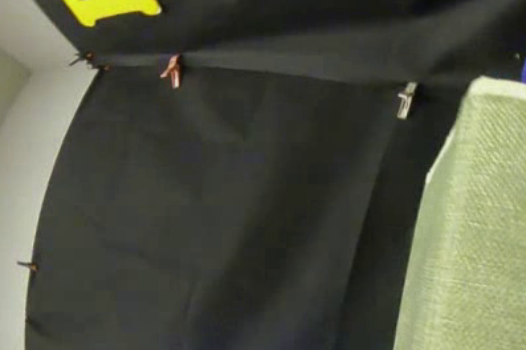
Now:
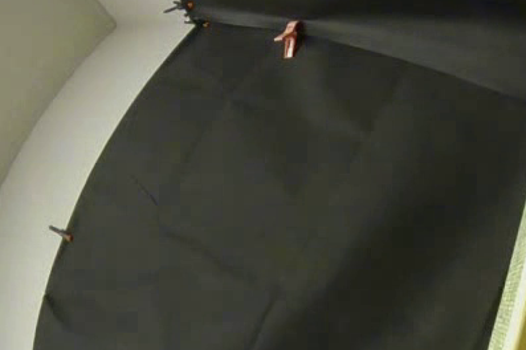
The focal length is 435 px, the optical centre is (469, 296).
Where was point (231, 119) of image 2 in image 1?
[140, 146]
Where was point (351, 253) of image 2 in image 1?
[244, 234]
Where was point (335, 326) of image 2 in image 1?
[243, 292]
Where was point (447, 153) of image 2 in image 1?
[305, 141]
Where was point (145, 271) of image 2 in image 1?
[100, 279]
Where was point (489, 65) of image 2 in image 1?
[331, 61]
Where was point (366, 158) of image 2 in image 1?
[244, 158]
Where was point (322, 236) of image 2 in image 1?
[222, 225]
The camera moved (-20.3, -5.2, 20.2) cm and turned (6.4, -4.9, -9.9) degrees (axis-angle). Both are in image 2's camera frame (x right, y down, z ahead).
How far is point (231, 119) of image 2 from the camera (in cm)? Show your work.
Match in image 1: (140, 146)
Lens distortion: too large to triangulate
Depth ≈ 81.5 cm
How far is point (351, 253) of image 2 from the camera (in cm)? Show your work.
Match in image 1: (244, 234)
Lens distortion: too large to triangulate
Depth ≈ 77.0 cm
